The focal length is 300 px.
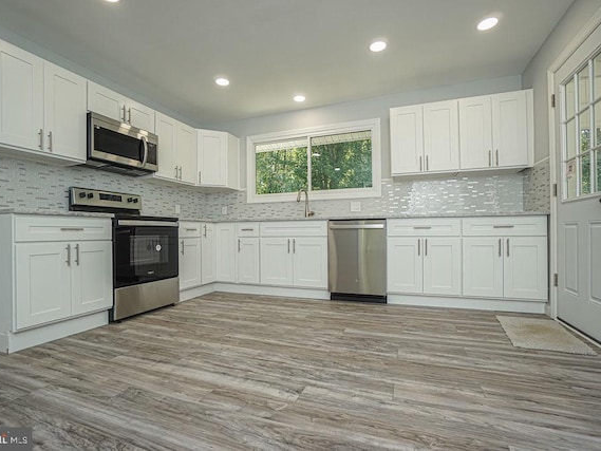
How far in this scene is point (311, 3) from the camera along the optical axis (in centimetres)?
227

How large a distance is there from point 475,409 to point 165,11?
10.4ft

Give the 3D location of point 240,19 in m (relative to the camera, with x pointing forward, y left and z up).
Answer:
(2.43, 0.48, 1.65)

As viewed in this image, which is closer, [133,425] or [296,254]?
[133,425]

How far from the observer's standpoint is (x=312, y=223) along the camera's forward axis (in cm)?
367

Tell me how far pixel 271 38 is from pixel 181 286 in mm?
2722

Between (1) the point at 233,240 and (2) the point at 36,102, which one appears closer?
(2) the point at 36,102

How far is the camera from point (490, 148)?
129 inches

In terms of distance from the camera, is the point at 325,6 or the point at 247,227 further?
the point at 247,227

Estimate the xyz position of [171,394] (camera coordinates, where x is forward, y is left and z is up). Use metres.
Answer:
(1.46, 0.62, -0.82)

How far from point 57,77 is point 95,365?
235 centimetres

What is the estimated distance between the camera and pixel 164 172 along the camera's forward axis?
11.9ft

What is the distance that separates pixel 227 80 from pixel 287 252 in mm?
2122

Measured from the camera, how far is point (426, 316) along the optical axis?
9.35 feet

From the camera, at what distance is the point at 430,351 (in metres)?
2.00

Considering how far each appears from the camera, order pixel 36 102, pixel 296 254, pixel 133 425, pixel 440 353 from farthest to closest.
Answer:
pixel 296 254
pixel 36 102
pixel 440 353
pixel 133 425

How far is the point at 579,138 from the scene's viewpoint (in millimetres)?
2371

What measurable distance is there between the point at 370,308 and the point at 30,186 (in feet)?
10.9

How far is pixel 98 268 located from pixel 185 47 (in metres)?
2.12

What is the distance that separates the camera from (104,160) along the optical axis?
2.83m

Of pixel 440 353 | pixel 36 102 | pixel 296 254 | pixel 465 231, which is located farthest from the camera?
pixel 296 254

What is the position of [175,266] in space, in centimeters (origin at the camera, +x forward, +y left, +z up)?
(332, 137, -45)

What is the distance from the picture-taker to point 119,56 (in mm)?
2914
